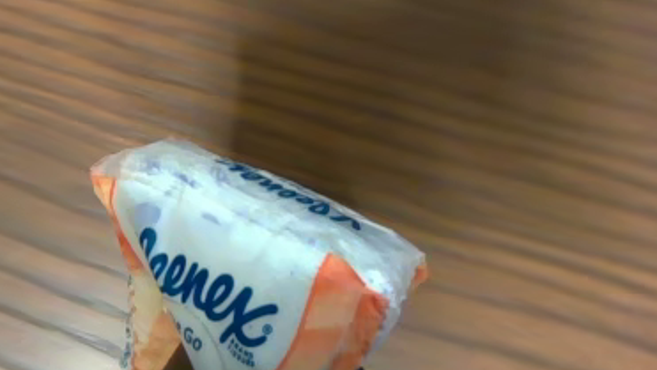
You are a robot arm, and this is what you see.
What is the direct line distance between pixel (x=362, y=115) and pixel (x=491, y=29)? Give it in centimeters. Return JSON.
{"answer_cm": 4.0}
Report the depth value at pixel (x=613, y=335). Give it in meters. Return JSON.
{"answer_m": 0.160}
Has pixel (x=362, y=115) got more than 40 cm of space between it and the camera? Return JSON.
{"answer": false}
